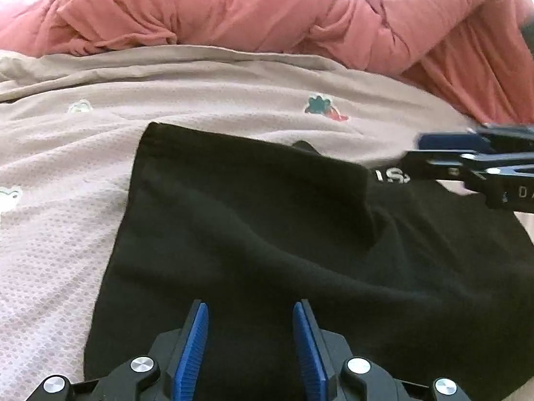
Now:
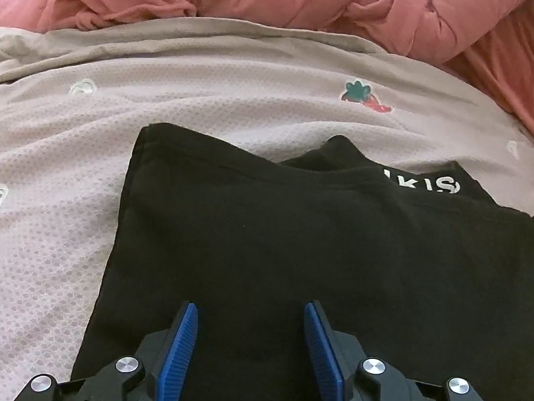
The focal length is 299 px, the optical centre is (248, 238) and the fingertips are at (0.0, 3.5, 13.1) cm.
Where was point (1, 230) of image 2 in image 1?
[21, 222]
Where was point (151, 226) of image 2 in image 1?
[157, 214]
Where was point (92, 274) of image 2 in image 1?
[104, 251]
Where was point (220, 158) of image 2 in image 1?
[215, 154]
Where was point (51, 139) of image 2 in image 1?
[61, 148]
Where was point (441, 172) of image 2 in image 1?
[390, 165]
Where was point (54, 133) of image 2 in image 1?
[62, 144]
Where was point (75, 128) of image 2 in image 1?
[81, 140]
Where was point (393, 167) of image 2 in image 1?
[353, 163]
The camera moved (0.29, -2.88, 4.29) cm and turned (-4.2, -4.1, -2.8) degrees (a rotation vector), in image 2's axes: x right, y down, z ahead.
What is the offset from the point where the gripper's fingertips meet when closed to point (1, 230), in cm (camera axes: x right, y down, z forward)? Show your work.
In image 1: (21, 222)
Lens distortion: too large to triangulate
Depth by eye ~ 14.5 cm
Right of the camera ~ -16.0 cm
Down from the camera ~ -0.5 cm
Offset = (right, down, depth) - fingertips = (-16.0, -0.5, 14.5) - (0.0, 3.5, 13.1) = (-16.0, -4.0, 1.4) cm
Would closing now pinch that exact spot? no
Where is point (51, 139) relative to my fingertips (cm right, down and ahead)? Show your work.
In image 1: (61, 148)
Lens distortion: too large to triangulate
Depth by eye ~ 18.7 cm
Right of the camera ~ -15.3 cm
Down from the camera ~ -7.7 cm
Offset = (right, down, depth) - fingertips = (-15.3, -7.7, 18.7) - (0.0, 3.5, 13.1) = (-15.3, -11.2, 5.6) cm
Would closing now pinch that exact spot? no
